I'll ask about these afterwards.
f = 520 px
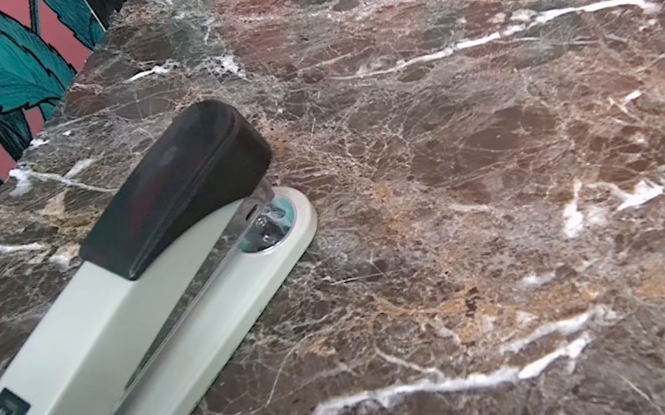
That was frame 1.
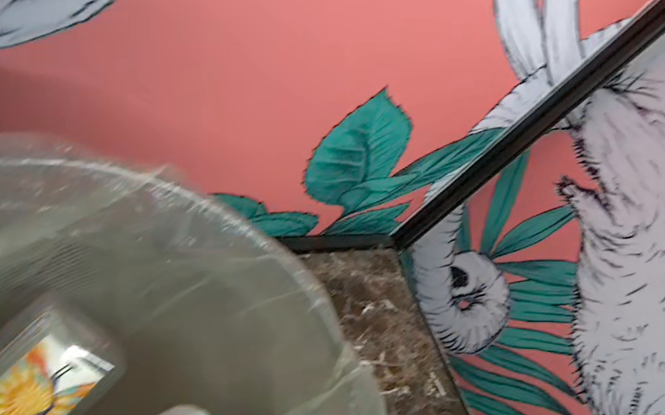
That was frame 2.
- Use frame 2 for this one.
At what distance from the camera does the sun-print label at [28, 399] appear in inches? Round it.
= 13
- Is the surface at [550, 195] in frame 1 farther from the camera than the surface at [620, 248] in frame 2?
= No.
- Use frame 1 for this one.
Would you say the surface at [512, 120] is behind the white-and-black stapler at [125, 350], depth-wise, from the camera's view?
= Yes.
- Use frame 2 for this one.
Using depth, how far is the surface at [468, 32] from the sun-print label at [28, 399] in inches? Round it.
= 19
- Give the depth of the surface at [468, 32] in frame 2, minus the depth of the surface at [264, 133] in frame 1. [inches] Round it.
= 12
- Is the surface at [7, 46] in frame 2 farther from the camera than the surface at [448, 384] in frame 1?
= Yes.
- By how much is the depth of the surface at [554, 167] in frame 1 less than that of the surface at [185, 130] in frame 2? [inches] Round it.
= 13
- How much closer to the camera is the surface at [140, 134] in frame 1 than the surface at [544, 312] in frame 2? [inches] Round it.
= 18
